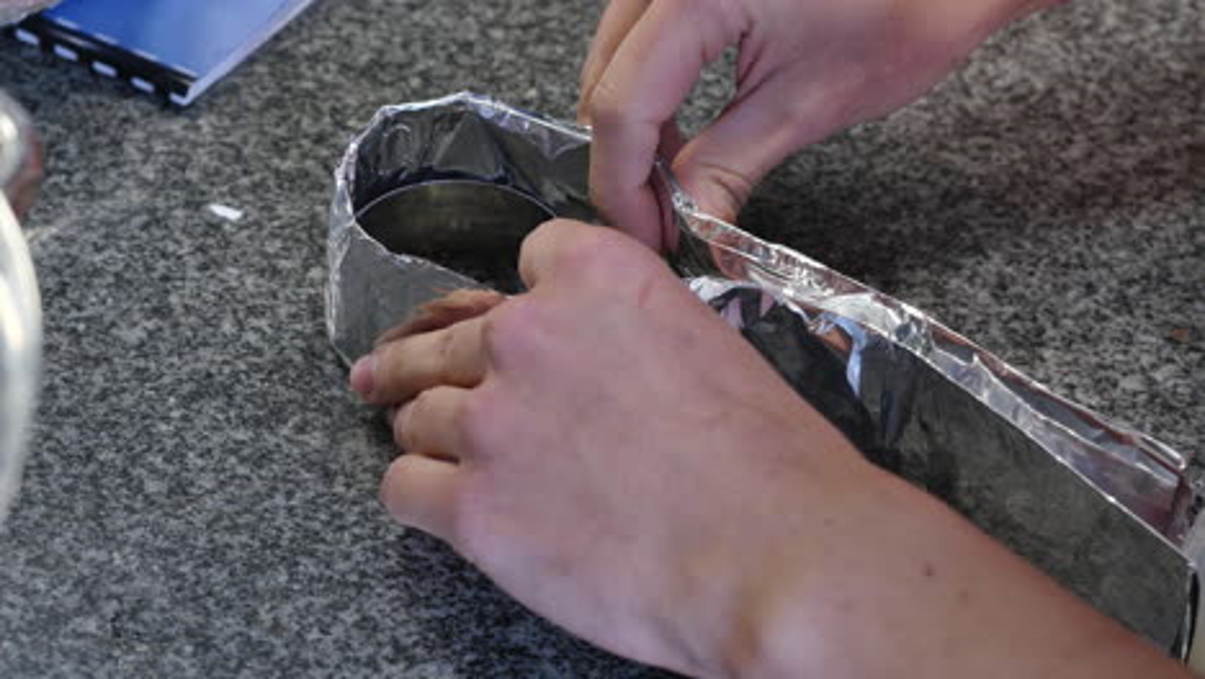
From the lens, the spot at pixel (1165, 173) is about 0.849 m away.
The distance from the camera to the spot at pixel (1098, 340) is 0.784 m.
The distance from the camera to the crumpled aluminum foil near (830, 363) is 0.718 m.
In this image, the depth of the spot at pixel (570, 196) is roughly 0.779 m.
The depth of the spot at pixel (1201, 268) is 0.813 m.
